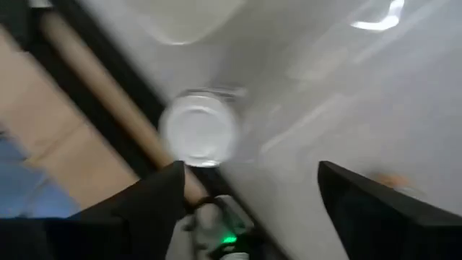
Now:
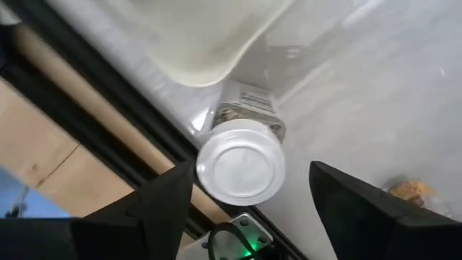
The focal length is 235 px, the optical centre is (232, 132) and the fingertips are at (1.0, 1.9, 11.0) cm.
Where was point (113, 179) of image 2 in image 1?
[109, 159]
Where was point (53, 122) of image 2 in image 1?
[65, 97]
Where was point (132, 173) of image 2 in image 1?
[125, 151]
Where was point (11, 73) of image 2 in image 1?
[36, 49]
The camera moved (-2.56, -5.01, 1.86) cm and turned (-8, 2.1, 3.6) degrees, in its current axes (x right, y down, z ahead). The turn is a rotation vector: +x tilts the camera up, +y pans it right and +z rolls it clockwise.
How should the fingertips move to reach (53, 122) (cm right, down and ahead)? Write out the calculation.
In image 1: (65, 97)
Lens distortion: small
Without the rotation = (65, 97) rotated by (8, -2.1, -3.6) degrees = (44, 73)
Disparity in y = 73 - 122 = -49 px
Pixels from centre = 73 - 132 = -59 px
Depth = (focal length * move down - pixels from centre * move ahead) / disparity = (235 * (-5.01) - (-59) * 1.86) / (-49) = (-1177.35 - (-109.74)) / (-49) = -1067.61 / (-49) = 21.8 cm
Right of the camera ~ -16.8 cm
Down from the camera ~ -0.9 cm
From the fingertips = (right, down, depth) - fingertips = (-16.8, -0.9, 21.8) - (1.0, 1.9, 11.0) = (-17.8, -2.8, 10.8) cm
If I closed now, would that point be between the fingertips? no
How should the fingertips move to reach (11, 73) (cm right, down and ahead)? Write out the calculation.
In image 1: (36, 49)
Lens distortion: small
Without the rotation = (36, 49) rotated by (8, -2.1, -3.6) degrees = (2, 21)
Disparity in y = 21 - 73 = -52 px
Pixels from centre = 21 - 132 = -111 px
Depth = (focal length * move down - pixels from centre * move ahead) / disparity = (235 * (-5.01) - (-111) * 1.86) / (-52) = (-1177.35 - (-206.46)) / (-52) = -970.89 / (-52) = 18.7 cm
Right of the camera ~ -17.8 cm
Down from the camera ~ -4.7 cm
From the fingertips = (right, down, depth) - fingertips = (-17.8, -4.7, 18.7) - (1.0, 1.9, 11.0) = (-18.8, -6.6, 7.7) cm
If I closed now, would that point be between the fingertips? no
